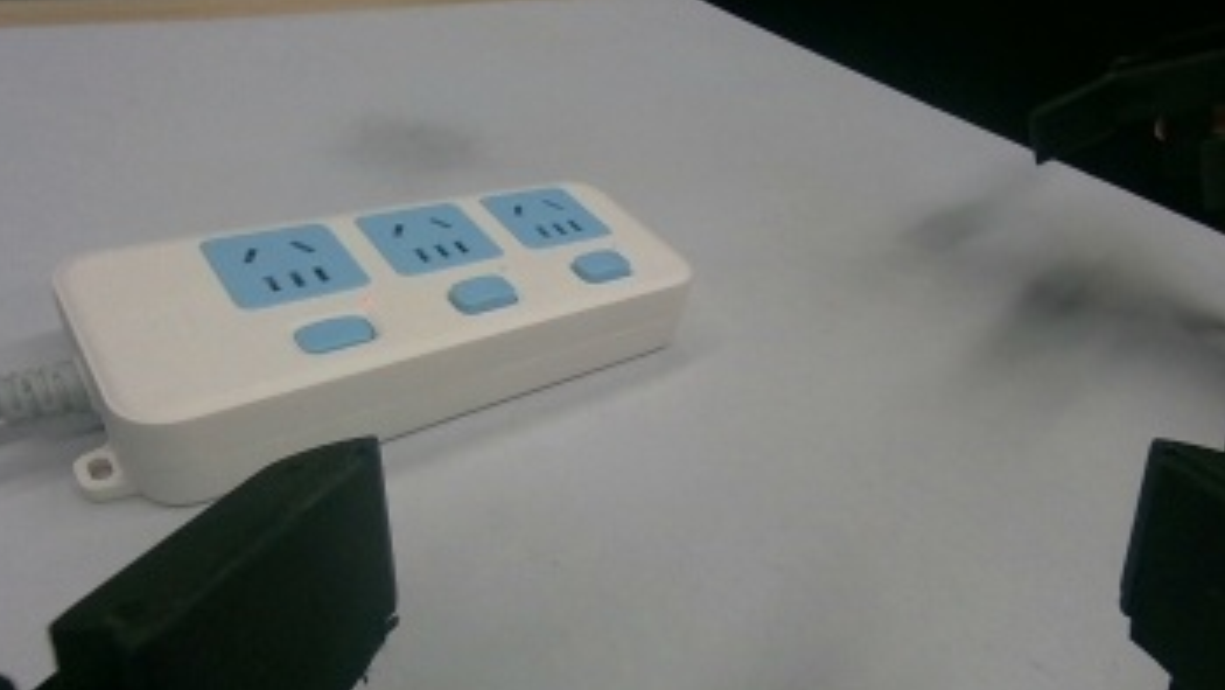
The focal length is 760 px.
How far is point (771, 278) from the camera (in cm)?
31.9
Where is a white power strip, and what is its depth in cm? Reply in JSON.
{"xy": [285, 337], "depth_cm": 18.6}
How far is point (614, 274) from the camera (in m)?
0.238
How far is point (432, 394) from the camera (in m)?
0.205
